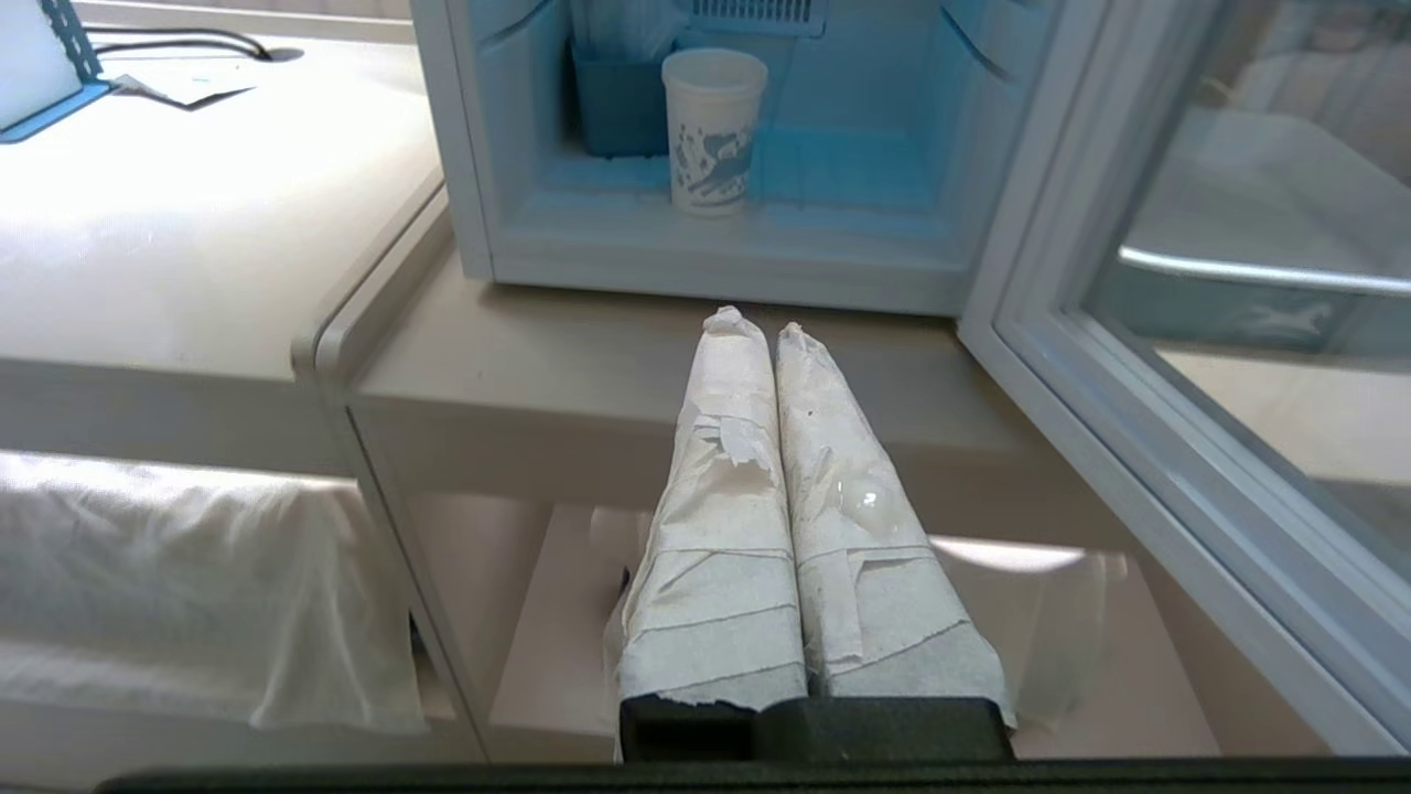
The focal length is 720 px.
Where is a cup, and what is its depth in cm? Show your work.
Location: (714, 130)
Edges: (714, 49), (714, 215)
Span in pixels = 215 − 49 = 166 px
Actual span ≈ 11.4 cm
Distance from the camera = focal length × actual span / span in pixels = 720 × 11.4 / 166 = 49.4 cm
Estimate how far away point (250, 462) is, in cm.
51.8
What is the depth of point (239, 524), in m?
0.76
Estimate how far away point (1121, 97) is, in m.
0.35
